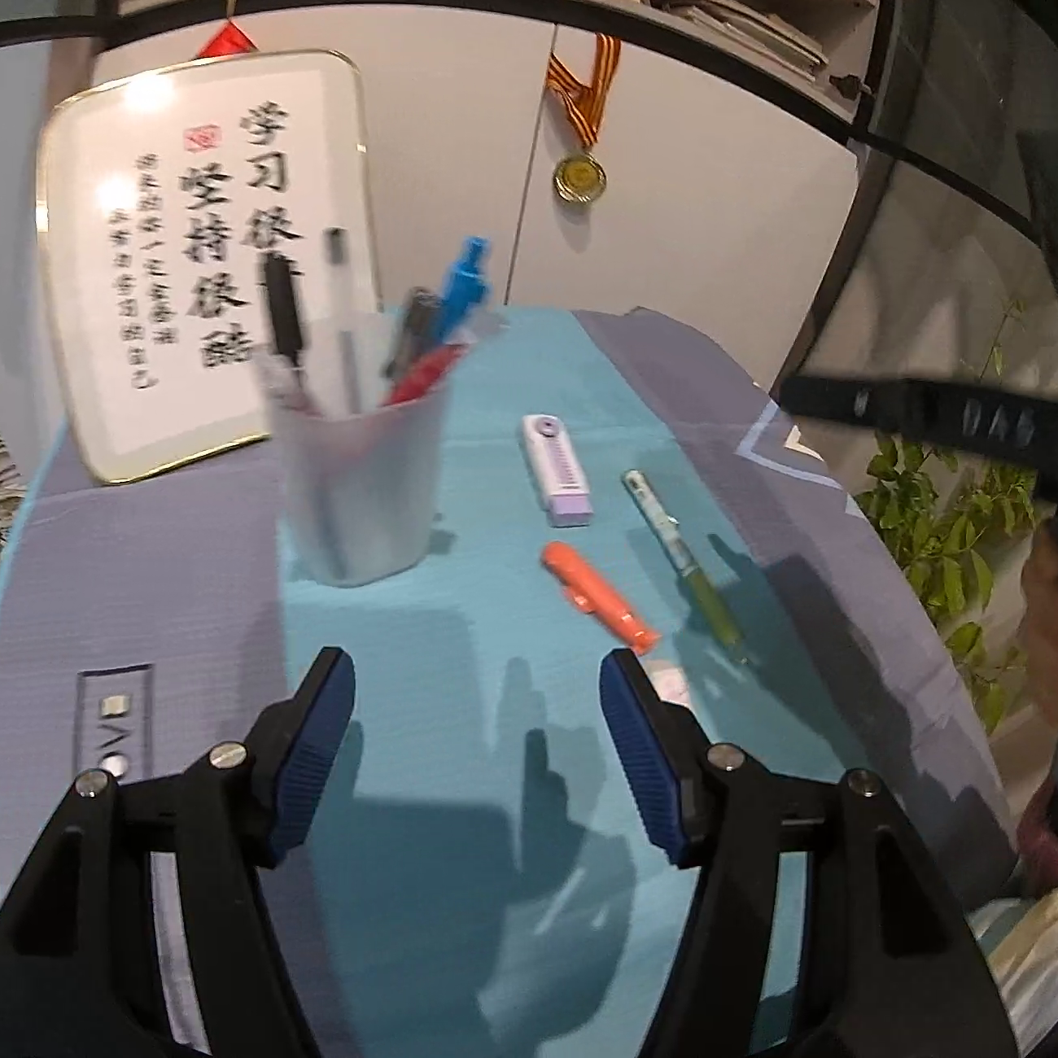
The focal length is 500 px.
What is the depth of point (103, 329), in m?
0.193
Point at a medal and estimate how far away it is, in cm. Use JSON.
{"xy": [581, 176], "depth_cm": 46.9}
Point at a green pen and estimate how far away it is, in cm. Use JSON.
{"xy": [685, 562], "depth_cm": 24.7}
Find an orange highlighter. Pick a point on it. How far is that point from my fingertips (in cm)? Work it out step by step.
Where the fingertips would meet: pixel (483, 661), depth ≈ 13.1 cm
Orange highlighter: pixel (600, 601), depth ≈ 21.9 cm
Forward = object depth - fingertip depth = 21.9 - 13.1 = 8.8 cm
Right of the fingertips ≈ 5.3 cm
Down from the fingertips ≈ -0.3 cm
Distance = √(forward² + right² + down²) = √(8.8² + 5.3² + (-0.3)²) = 10.3 cm
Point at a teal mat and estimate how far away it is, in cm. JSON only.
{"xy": [482, 774], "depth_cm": 17.1}
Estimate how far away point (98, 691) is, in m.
0.159
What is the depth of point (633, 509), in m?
0.274
